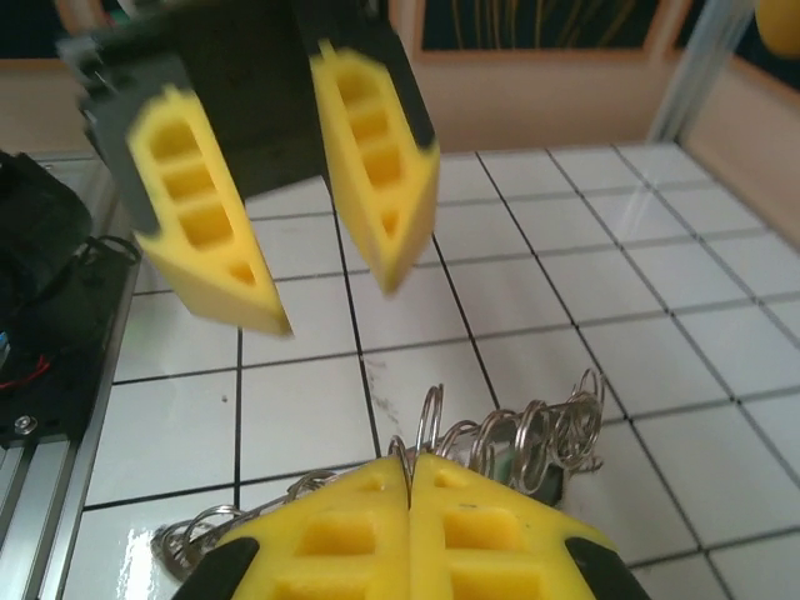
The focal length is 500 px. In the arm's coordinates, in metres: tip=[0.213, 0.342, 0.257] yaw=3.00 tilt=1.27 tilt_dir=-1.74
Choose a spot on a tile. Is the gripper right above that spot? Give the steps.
Tile: pixel (723, 481)
Spot straight below the gripper: below the image
Error right in the image: about 0.250 m
Error up in the image: about 0.124 m
Image right, in the arm's axes = (cos(yaw), sin(yaw)) = (cos(3.00), sin(3.00)) = (-0.990, 0.141)
Image up, in the arm's axes = (-sin(yaw), cos(yaw)) = (-0.141, -0.990)
Move = error right * image right + error up * image up = 0.250 * (-0.990, 0.141) + 0.124 * (-0.141, -0.990) = (-0.265, -0.088) m
Target = tip + move = (0.213, 0.342) + (-0.265, -0.088) = (-0.052, 0.254) m
Length of the move = sqrt((-0.265)^2 + (-0.088)^2) = 0.279 m
Lined up (within 0.02 m)? 0.279 >= 0.02, so no
